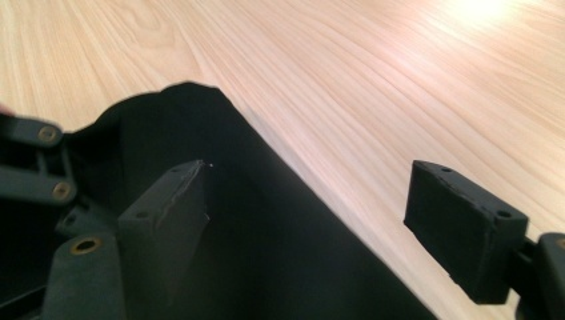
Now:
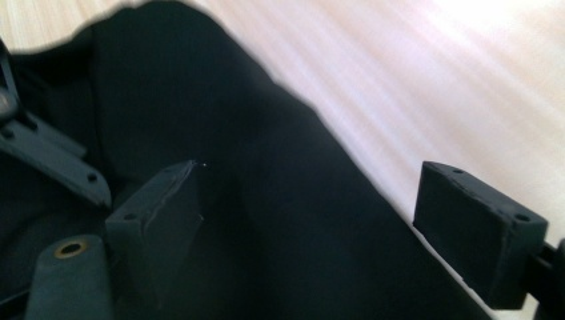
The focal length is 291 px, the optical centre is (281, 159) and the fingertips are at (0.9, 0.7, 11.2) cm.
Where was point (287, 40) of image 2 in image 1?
[285, 106]
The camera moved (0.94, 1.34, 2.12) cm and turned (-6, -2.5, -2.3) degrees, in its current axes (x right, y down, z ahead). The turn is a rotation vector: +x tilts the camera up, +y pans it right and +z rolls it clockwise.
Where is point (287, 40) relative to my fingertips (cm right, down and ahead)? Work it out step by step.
Same point in image 1: (285, 106)
Lens distortion: small
Corrected for the turn = (285, 106) rotated by (6, 2.5, 2.3) degrees = (301, 74)
Parallax in y = 74 - 40 = 34 px
Pixels from centre = 74 - 159 = -85 px
Depth = (focal length * move down - pixels from centre * move ahead) / parallax = (291 * 1.34 - (-85) * 2.12) / 34 = (389.94 - (-180.2)) / 34 = 570.14 / 34 = 16.8 cm
Right of the camera = (x - centre x) * depth / focal length = (287 - 281) * 16.8 / 291 = 0.3 cm
Down from the camera = (y - centre y) * depth / focal length = (40 - 159) * 16.8 / 291 = -6.9 cm
From the fingertips = (right, down, depth) - fingertips = (0.3, -6.9, 16.8) - (0.9, 0.7, 11.2) = (-0.6, -7.6, 5.6) cm
Would the fingertips close on that exact spot? no
